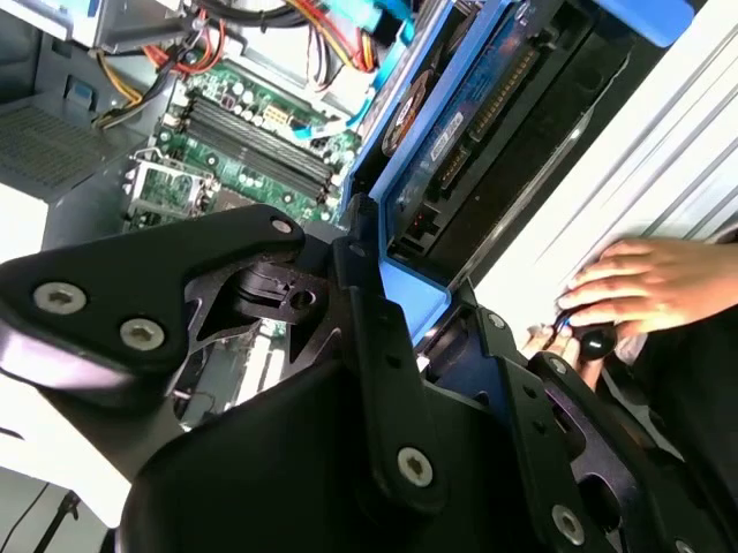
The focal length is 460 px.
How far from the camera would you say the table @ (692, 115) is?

40.1 cm

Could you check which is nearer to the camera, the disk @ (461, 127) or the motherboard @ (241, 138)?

The disk

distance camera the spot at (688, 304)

43.6 cm

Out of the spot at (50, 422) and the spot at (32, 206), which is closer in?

The spot at (50, 422)

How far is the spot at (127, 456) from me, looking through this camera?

6.3 cm

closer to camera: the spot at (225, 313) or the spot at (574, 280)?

The spot at (225, 313)

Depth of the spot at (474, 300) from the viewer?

14.2 cm

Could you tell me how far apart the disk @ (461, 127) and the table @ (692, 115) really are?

39.1 cm

